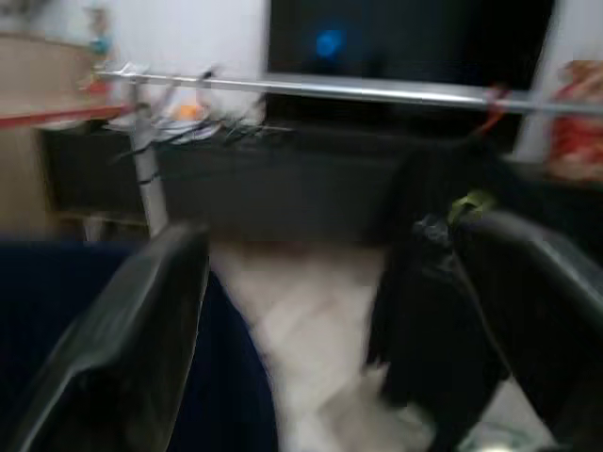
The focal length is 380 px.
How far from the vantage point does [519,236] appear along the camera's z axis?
7.8 centimetres

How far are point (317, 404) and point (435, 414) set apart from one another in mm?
309

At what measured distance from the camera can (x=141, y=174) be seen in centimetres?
83.7

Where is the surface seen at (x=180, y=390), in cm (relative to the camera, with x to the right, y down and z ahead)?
(-2.4, 3.5, 7.8)

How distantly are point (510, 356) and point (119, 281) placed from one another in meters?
0.08

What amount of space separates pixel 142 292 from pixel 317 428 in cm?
101.8

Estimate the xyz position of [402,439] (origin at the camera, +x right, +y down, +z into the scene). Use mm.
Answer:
(259, 543, 922)

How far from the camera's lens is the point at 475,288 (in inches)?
3.52

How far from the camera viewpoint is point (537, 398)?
73mm

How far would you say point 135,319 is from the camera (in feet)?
0.20

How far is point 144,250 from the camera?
78 mm

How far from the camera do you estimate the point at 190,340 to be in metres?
0.08

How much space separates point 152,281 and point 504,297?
0.07 metres

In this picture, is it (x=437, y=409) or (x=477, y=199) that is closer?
(x=477, y=199)

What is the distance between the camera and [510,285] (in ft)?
0.26

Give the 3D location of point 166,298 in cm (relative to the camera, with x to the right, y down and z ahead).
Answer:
(-2.4, 1.4, 6.9)

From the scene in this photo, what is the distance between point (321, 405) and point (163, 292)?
106.0 cm

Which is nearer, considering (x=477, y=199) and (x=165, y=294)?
(x=165, y=294)

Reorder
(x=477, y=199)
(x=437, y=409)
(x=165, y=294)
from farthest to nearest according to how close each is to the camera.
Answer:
(x=437, y=409) → (x=477, y=199) → (x=165, y=294)

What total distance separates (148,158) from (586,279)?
0.86m

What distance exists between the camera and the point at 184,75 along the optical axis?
75.2cm

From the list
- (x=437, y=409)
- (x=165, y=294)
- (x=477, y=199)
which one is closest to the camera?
(x=165, y=294)
